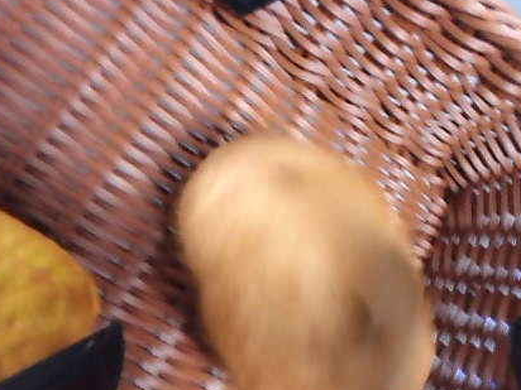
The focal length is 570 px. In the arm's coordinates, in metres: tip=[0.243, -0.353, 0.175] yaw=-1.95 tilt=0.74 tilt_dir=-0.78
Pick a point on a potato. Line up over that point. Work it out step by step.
Potato: at (307, 294)
Spot straight below the gripper: (254, 360)
Offset right in the image ~ 0.014 m
Offset up in the image ~ 0.021 m
Image right, in the arm's axes = (cos(yaw), sin(yaw)) = (cos(-1.95), sin(-1.95)) = (-0.370, -0.929)
Image up, in the arm's axes = (-sin(yaw), cos(yaw)) = (0.929, -0.370)
Move = offset right * image right + offset up * image up = 0.014 * (-0.370, -0.929) + 0.021 * (0.929, -0.370) = (0.014, -0.021) m
Goal = tip + move = (0.243, -0.353) + (0.014, -0.021) = (0.257, -0.374) m
Distance to move = sqrt(0.014**2 + (-0.021)**2) = 0.025 m
Lined up before the move (within 0.02 m)? 0.025 >= 0.02, so no
